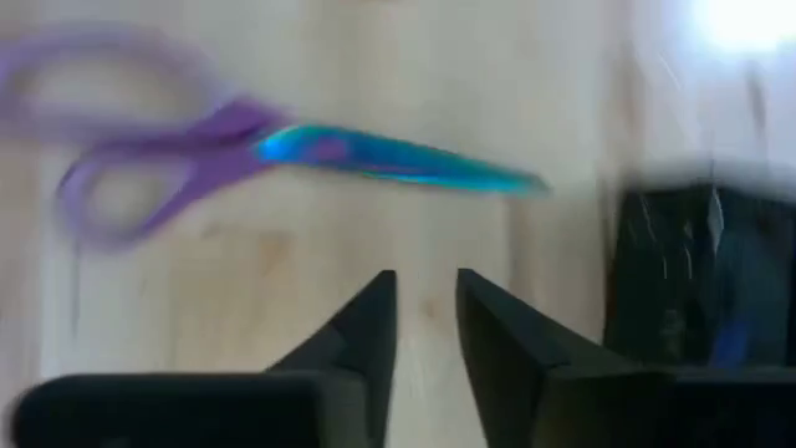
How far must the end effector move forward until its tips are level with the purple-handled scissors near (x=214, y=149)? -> 6.0 centimetres in the pointing direction.
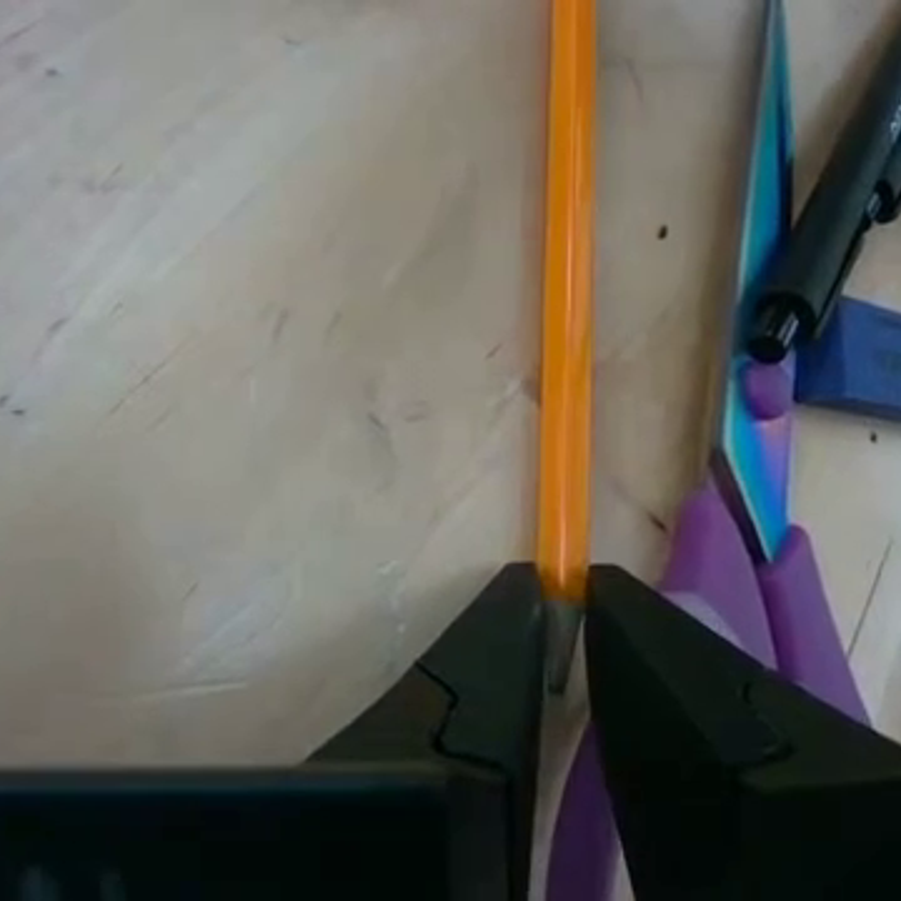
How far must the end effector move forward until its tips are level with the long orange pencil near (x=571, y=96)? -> 4.3 centimetres in the pointing direction.
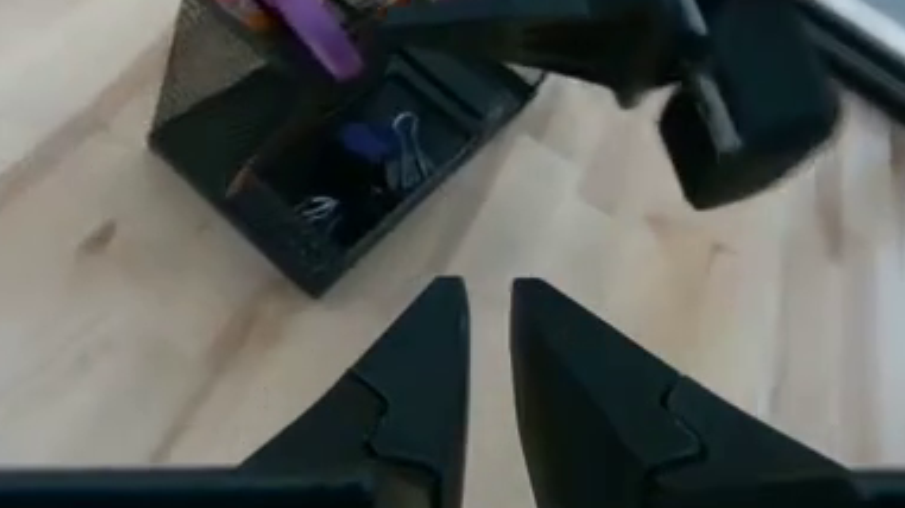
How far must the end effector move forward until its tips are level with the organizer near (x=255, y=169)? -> 20.4 centimetres in the pointing direction.
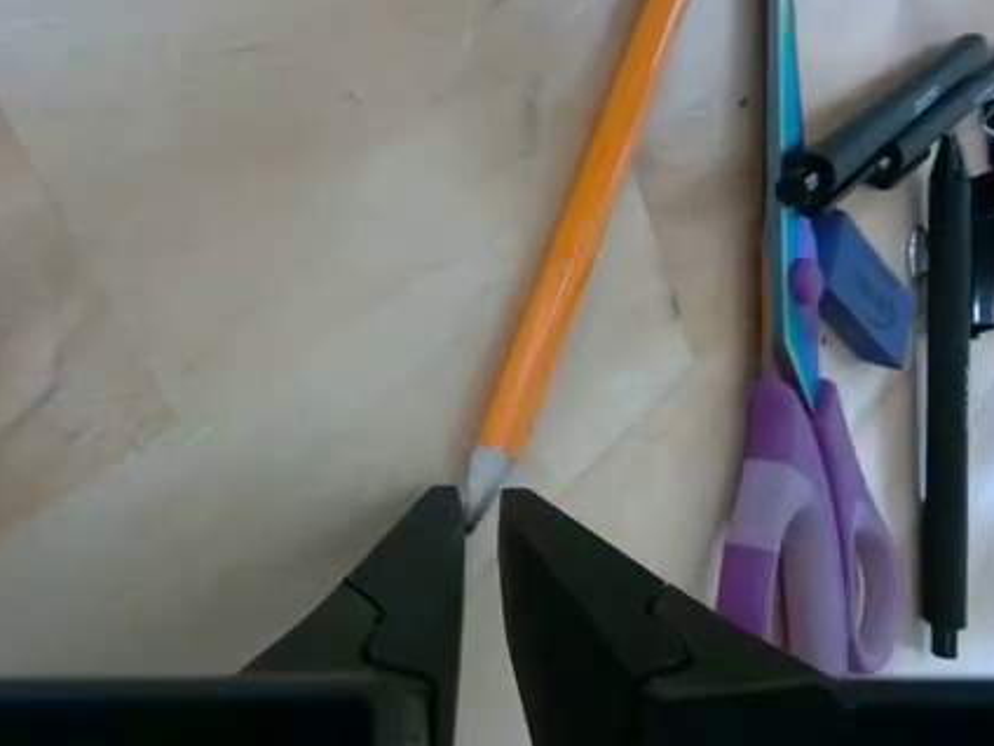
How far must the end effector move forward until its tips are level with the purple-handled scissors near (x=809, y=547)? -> 4.0 centimetres in the pointing direction.
